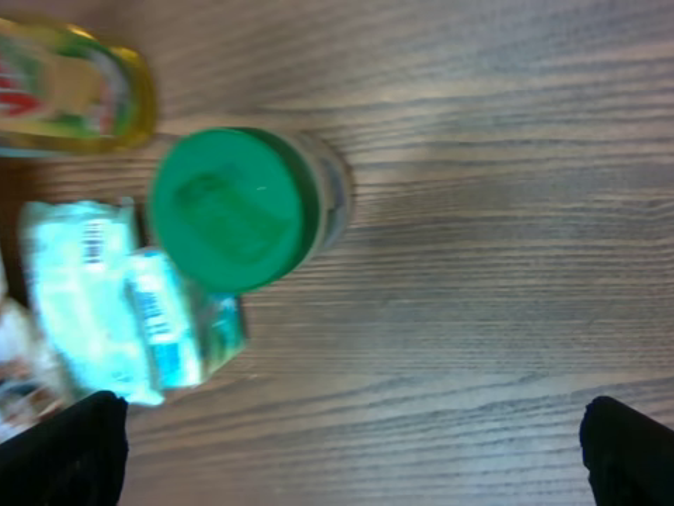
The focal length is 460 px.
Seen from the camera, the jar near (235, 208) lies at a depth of 18.0 centimetres.
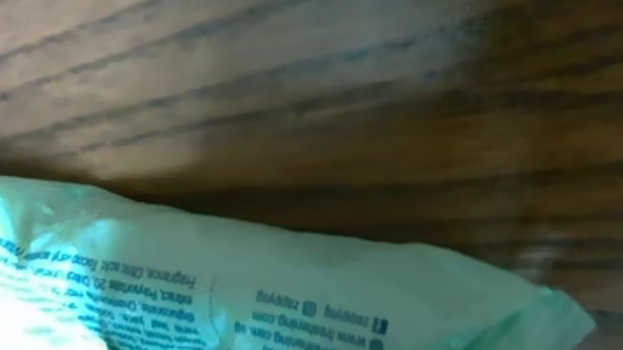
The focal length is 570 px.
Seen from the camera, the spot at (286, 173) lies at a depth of 9.1 centimetres.
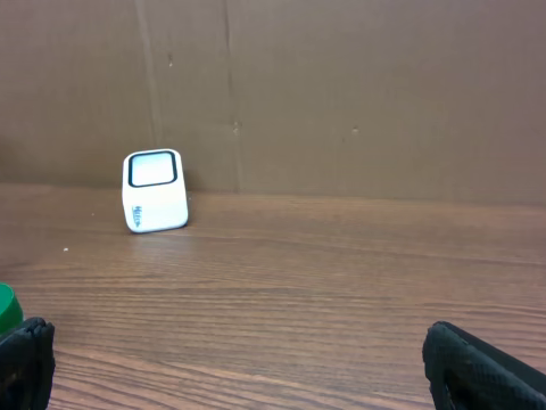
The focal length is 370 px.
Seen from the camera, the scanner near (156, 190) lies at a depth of 51.8 centimetres.
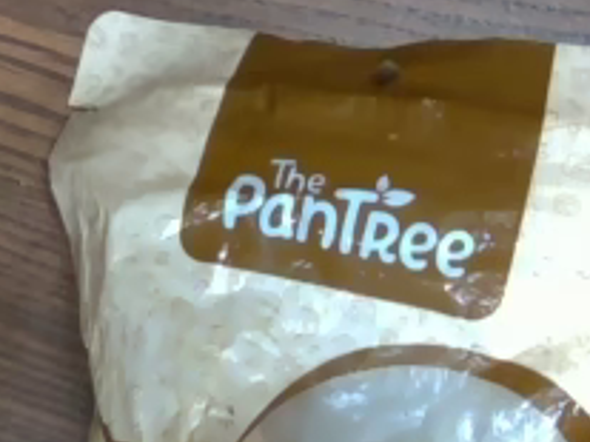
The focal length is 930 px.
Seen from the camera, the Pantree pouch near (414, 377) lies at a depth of 20.1 centimetres.
